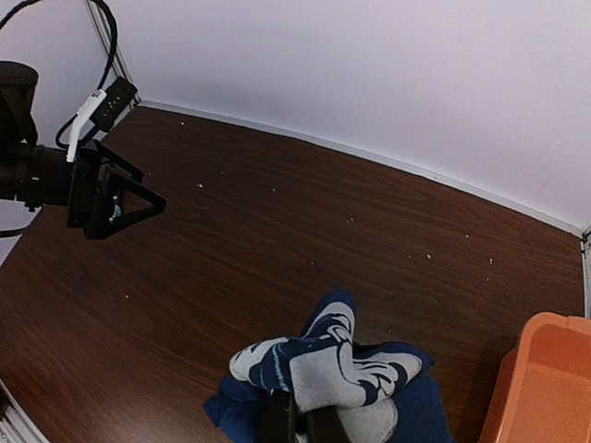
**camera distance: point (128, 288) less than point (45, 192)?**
nope

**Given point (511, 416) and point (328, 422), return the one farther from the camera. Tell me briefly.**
Point (511, 416), by depth.

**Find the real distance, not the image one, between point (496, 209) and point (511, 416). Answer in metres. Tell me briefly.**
~0.382 m

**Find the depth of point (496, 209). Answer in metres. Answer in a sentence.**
The camera is 0.502 m from point (496, 209).

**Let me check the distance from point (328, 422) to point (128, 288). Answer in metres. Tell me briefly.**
Straight line: 0.474 m.

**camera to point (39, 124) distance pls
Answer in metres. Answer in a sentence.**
It's roughly 0.521 m from the lens.

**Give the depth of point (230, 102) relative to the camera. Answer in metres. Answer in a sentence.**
It's 0.646 m away.

